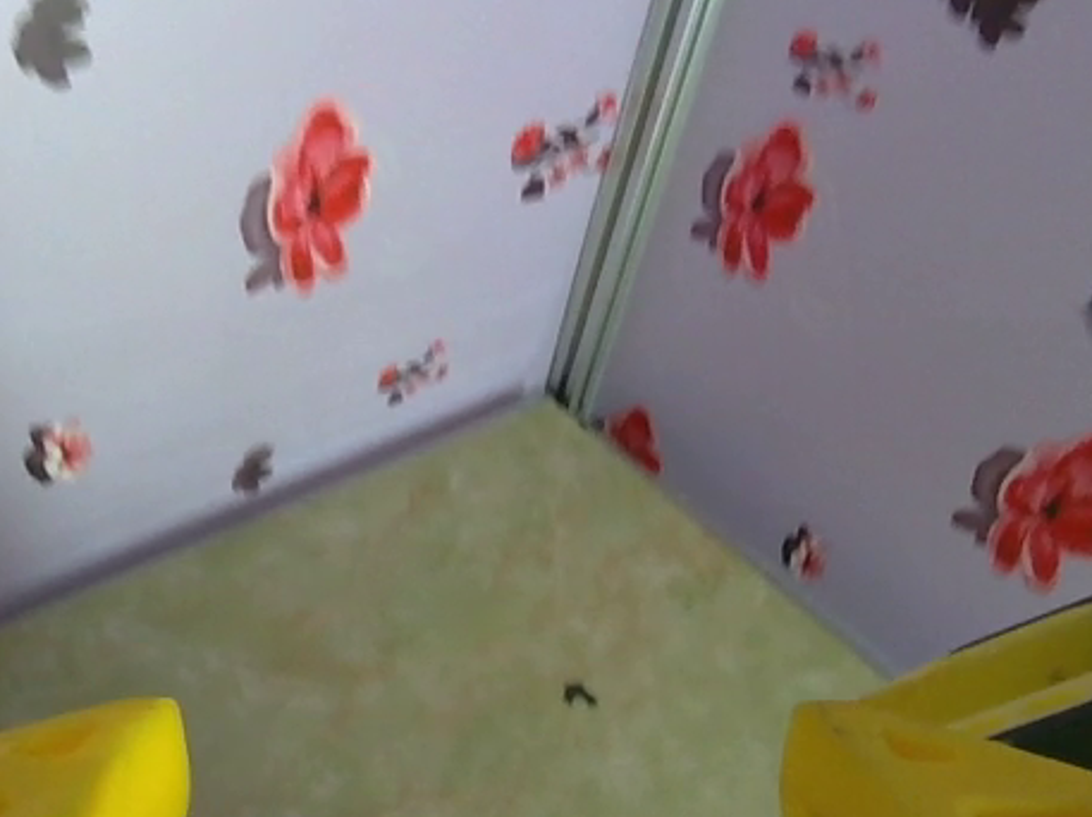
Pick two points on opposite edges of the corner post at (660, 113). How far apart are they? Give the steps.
True span ≈ 4.7 cm
Opposite edges: (622, 102), (684, 121)
Span in the image = sqrt((684 - 622)^2 + (121 - 102)^2) = 65 px
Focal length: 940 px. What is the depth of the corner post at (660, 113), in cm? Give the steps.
Depth = focal length * true span / span in the image = 940 * 4.7 / 65 = 68.0 cm
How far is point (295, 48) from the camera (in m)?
0.48
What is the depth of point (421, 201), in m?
0.61
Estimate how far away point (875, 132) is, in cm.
59.6
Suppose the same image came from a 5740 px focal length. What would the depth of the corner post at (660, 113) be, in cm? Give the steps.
Depth = focal length * true span / span in the image = 5740 * 4.7 / 65 = 415.0 cm
